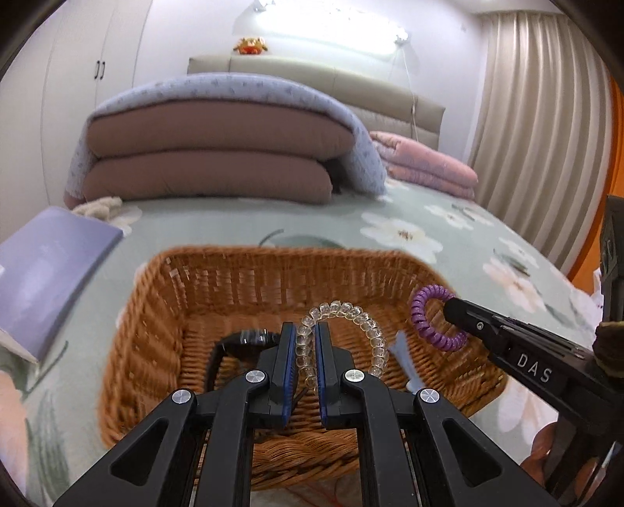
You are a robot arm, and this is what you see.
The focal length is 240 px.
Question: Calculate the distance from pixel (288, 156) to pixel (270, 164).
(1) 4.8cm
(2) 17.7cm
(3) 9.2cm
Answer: 1

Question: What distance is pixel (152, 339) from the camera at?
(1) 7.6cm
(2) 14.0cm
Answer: 2

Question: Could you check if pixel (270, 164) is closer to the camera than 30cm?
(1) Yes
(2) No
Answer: 2

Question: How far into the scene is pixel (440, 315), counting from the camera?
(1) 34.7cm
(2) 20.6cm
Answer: 2

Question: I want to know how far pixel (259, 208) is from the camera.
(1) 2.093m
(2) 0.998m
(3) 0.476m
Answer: 3

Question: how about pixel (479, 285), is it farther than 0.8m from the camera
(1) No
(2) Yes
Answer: 1

